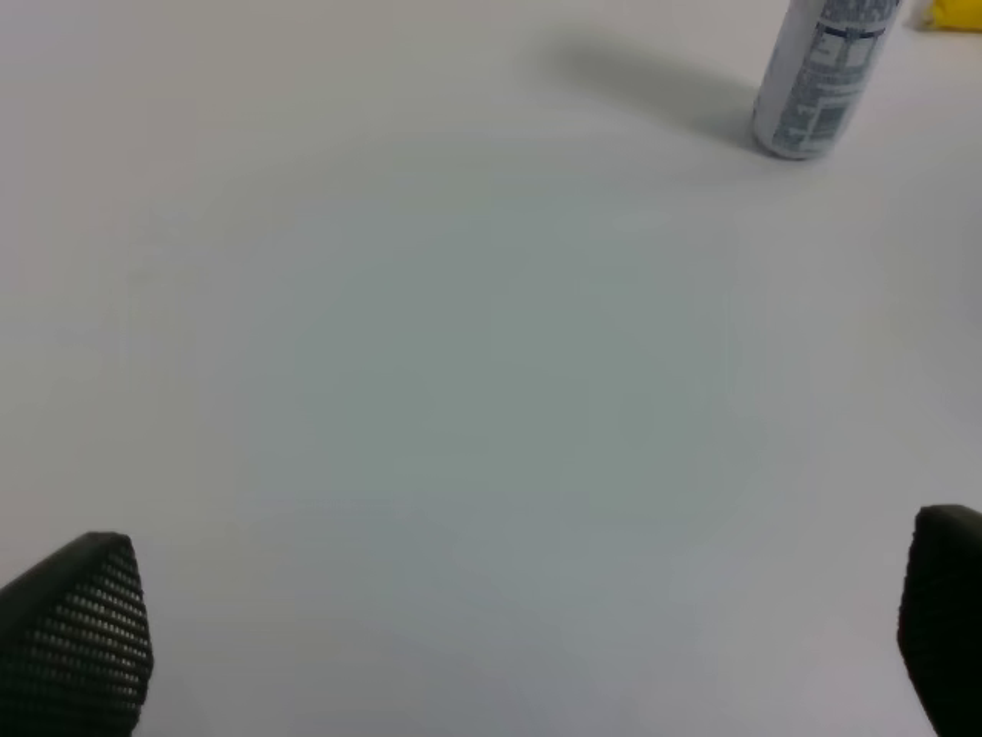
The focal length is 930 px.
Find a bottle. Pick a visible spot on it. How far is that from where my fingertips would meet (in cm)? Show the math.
Where the fingertips would meet: at (524, 588), depth ≈ 12.0 cm
Bottle: at (830, 39), depth ≈ 43.9 cm
Forward = object depth - fingertip depth = 43.9 - 12.0 = 31.9 cm
Right of the fingertips ≈ 15.2 cm
Down from the fingertips ≈ -18.2 cm
Total distance = √(forward² + right² + down²) = √(31.9² + 15.2² + (-18.2)²) = 39.7 cm
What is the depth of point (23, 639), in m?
0.09
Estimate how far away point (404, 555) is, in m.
0.36
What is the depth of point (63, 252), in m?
0.44
